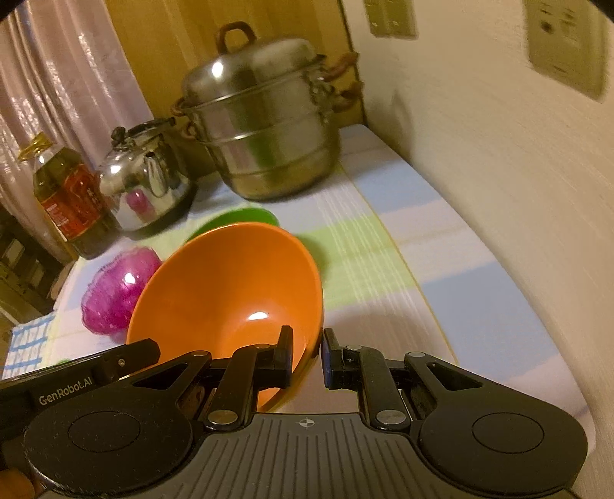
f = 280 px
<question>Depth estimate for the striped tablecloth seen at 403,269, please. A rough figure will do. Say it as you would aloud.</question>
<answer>Three hundred thirty-one millimetres</answer>
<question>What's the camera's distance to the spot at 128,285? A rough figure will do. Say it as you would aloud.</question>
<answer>Four hundred twenty-three millimetres</answer>
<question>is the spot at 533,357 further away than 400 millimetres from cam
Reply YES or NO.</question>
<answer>NO</answer>
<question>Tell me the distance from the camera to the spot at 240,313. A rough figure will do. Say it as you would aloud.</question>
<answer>Two hundred twelve millimetres</answer>
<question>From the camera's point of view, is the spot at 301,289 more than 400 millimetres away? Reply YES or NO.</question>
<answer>NO</answer>
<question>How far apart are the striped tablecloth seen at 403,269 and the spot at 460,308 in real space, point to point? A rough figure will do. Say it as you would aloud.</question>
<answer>Eighty-seven millimetres</answer>
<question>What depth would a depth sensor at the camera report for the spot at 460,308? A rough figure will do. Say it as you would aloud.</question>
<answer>Two hundred seventy-three millimetres</answer>
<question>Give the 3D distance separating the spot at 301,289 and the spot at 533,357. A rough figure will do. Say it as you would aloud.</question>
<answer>Two hundred fifty millimetres</answer>
